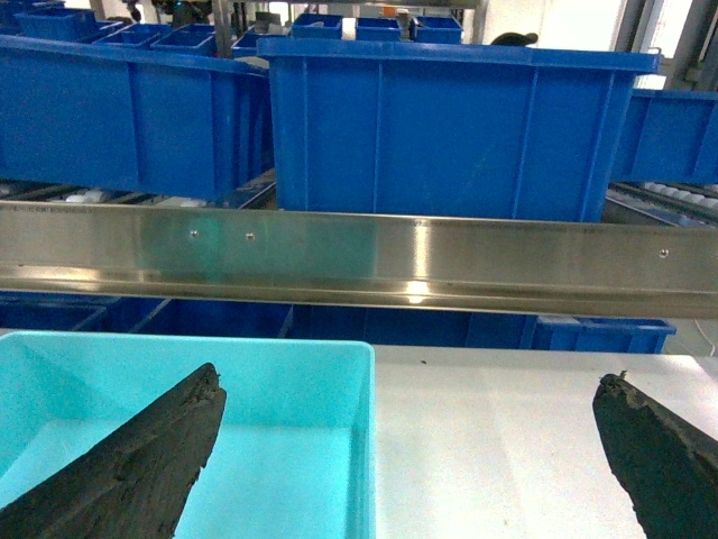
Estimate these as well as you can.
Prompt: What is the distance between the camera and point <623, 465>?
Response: I'd say 9.0 centimeters.

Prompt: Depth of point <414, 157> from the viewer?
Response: Close to 42.2 centimeters.

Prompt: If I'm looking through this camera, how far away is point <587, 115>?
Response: About 40.2 centimeters from the camera.

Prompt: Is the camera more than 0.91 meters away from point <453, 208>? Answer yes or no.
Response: No

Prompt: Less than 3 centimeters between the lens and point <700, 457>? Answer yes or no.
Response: No

